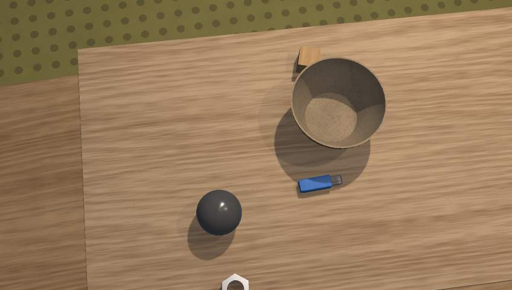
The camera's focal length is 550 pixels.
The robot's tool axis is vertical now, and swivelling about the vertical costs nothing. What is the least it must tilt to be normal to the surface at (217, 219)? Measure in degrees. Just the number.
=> 25
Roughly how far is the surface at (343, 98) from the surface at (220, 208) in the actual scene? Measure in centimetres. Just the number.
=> 24
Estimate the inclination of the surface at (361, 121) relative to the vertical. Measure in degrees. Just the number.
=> 28
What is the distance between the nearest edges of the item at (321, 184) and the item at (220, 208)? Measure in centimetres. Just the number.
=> 8
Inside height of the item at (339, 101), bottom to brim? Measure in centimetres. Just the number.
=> 6
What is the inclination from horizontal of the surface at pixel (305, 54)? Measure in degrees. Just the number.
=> 0
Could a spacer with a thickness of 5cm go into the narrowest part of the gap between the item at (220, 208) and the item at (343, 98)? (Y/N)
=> Y
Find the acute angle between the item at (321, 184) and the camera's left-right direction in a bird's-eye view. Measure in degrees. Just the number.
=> 11
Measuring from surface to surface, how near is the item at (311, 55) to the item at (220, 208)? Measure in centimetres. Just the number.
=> 20
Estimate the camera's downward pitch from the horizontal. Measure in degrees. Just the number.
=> 74
